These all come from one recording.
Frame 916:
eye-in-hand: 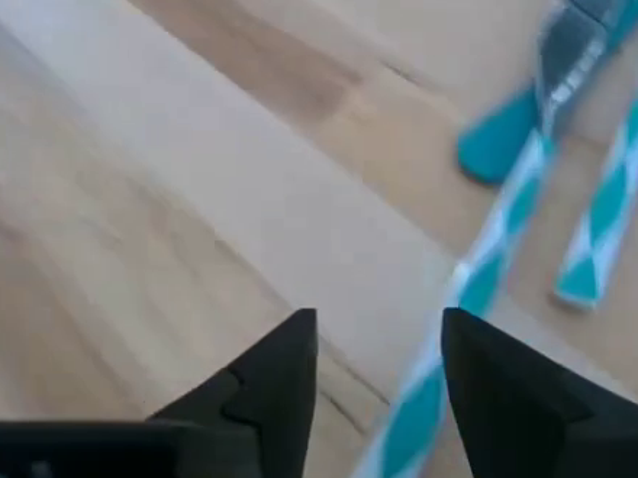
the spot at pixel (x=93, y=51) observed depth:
20 cm
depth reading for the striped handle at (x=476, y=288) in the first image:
13 cm
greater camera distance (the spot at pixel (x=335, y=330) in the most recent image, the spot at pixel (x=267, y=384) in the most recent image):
the spot at pixel (x=335, y=330) in the most recent image
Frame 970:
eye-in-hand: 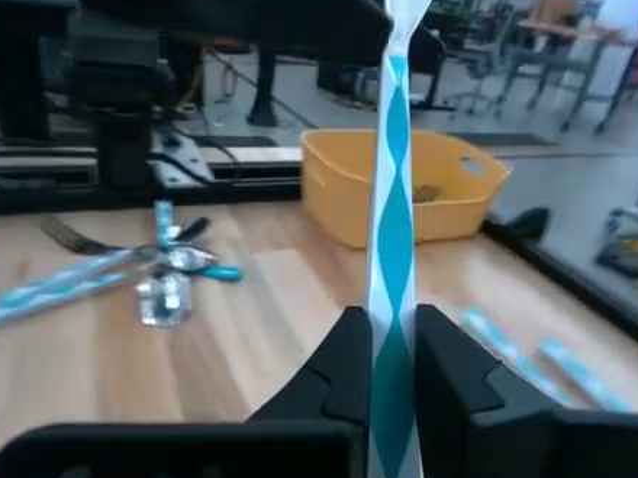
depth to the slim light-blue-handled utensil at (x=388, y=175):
11 cm
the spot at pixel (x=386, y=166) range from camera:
11 cm
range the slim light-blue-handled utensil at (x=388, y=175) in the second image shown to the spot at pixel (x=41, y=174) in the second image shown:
46 cm
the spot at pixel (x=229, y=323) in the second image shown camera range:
34 cm
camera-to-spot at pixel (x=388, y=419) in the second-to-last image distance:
12 cm
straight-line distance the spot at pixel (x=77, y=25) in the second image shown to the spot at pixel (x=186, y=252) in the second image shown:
21 cm
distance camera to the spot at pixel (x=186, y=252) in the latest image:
40 cm
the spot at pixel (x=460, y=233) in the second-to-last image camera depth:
14 cm
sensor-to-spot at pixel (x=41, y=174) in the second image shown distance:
47 cm
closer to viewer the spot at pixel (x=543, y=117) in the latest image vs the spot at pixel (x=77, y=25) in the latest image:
the spot at pixel (x=77, y=25) in the latest image
